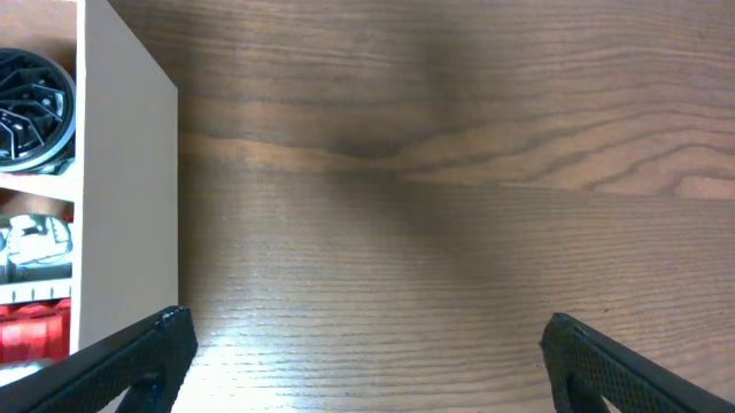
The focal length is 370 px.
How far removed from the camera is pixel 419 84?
0.865 ft

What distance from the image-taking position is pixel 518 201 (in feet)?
0.869

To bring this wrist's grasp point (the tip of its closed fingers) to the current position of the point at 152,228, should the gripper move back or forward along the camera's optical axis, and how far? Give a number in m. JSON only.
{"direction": "forward", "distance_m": 0.086}

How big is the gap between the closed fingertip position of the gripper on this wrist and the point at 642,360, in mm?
58

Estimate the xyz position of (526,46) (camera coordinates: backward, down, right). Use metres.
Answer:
(-0.281, -0.121, 0.123)

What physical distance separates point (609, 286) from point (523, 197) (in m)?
0.091

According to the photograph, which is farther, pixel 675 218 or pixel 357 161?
pixel 675 218

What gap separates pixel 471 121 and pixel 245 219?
170mm

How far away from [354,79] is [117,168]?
15.9 centimetres

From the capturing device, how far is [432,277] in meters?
0.248

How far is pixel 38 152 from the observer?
5.71 inches

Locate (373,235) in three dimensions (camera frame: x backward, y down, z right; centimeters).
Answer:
(-24.5, 2.0, 0.6)

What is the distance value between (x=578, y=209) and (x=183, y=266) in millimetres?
273

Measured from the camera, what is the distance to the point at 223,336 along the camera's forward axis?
8.79 inches

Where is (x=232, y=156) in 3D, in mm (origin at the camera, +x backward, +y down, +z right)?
(-237, -31, -84)

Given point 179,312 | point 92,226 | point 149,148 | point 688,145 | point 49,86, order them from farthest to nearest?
point 688,145 → point 149,148 → point 49,86 → point 92,226 → point 179,312

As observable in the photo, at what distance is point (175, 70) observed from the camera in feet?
0.781

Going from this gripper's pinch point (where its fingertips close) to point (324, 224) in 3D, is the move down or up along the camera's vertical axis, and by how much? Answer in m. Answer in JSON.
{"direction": "up", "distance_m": 0.022}

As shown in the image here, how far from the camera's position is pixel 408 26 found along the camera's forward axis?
0.268 m

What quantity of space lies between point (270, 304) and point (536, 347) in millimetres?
181

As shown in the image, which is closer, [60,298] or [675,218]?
[60,298]

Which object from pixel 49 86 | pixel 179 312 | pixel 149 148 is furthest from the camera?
pixel 149 148

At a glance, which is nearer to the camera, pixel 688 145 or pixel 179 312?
pixel 179 312

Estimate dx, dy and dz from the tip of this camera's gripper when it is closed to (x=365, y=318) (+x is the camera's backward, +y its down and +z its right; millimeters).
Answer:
(-143, 38, 1)

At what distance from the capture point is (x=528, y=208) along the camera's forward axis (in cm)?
26.5

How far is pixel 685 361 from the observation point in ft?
0.886

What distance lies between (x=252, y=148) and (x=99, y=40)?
10.7 centimetres
